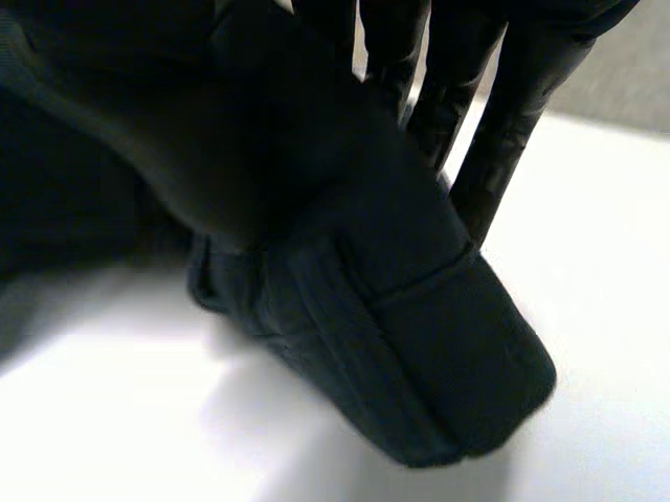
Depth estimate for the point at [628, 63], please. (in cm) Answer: 55.1 centimetres.
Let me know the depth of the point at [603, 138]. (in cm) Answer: Its depth is about 49.8 centimetres.
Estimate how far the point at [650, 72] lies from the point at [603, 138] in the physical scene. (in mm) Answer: My estimate is 142 millimetres.
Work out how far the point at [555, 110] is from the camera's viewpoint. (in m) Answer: The depth is 0.623 metres.
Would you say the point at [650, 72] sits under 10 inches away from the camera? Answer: no
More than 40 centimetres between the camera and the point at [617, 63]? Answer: yes
